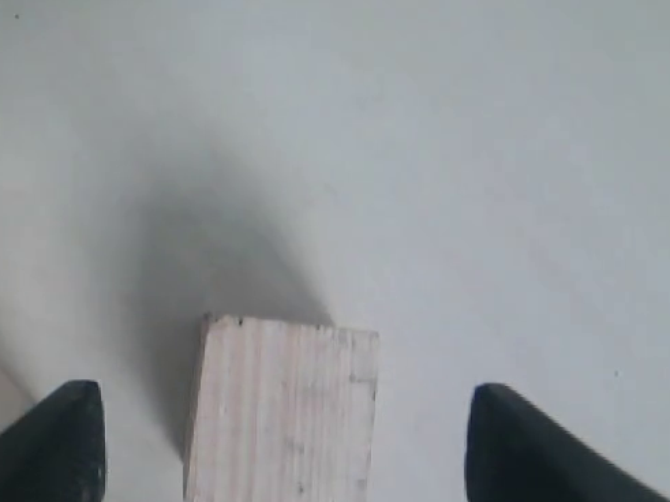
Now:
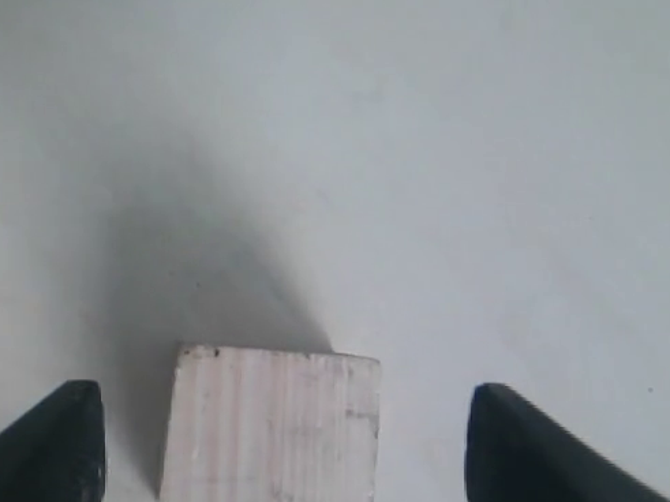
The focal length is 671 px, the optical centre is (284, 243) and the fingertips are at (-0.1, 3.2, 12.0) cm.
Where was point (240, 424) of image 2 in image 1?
[260, 384]
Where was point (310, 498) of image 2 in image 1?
[318, 450]
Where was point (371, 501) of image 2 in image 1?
[369, 454]
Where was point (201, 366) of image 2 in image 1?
[227, 333]
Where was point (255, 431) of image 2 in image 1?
[272, 390]
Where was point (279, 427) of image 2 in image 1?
[292, 388]
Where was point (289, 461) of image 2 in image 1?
[301, 417]
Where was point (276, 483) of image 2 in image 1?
[289, 436]
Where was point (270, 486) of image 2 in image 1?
[284, 438]
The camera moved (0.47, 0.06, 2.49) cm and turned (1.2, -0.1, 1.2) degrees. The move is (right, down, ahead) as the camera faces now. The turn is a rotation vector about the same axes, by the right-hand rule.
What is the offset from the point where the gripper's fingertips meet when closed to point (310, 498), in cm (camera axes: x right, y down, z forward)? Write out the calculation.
Match in image 1: (318, 450)
Lens distortion: small
With the camera's turn undone = (318, 450) rotated by (-1.2, 0.1, -1.2) degrees = (324, 465)
Shift in y = 465 - 498 = -33 px
Pixels from centre = 465 - 243 = 222 px
Depth = (focal length * move down - pixels from centre * move ahead) / shift = (671 * 0.06 - 222 * 2.49) / (-33) = (40.26 - 552.78) / (-33) = -512.52 / (-33) = 15.5 cm
Right of the camera = (x - centre x) * depth / focal length = (310 - 284) * 15.5 / 671 = 0.6 cm
Down from the camera = (y - centre y) * depth / focal length = (498 - 243) * 15.5 / 671 = 5.9 cm
From the fingertips = (right, down, depth) - fingertips = (0.6, 5.9, 15.5) - (-0.1, 3.2, 12.0) = (0.7, 2.7, 3.5) cm
Between the fingers? no
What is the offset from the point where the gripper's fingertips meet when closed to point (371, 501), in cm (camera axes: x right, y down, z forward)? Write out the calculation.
Match in image 1: (369, 454)
Lens distortion: small
With the camera's turn undone = (369, 454) rotated by (-1.2, 0.1, -1.2) degrees = (375, 468)
Shift in y = 468 - 501 = -33 px
Pixels from centre = 468 - 243 = 225 px
Depth = (focal length * move down - pixels from centre * move ahead) / shift = (671 * 0.06 - 225 * 2.49) / (-33) = (40.26 - 560.25) / (-33) = -519.99 / (-33) = 15.8 cm
Right of the camera = (x - centre x) * depth / focal length = (371 - 284) * 15.8 / 671 = 2.0 cm
Down from the camera = (y - centre y) * depth / focal length = (501 - 243) * 15.8 / 671 = 6.1 cm
From the fingertips = (right, down, depth) - fingertips = (2.0, 6.1, 15.8) - (-0.1, 3.2, 12.0) = (2.1, 2.9, 3.8) cm
Between the fingers? no
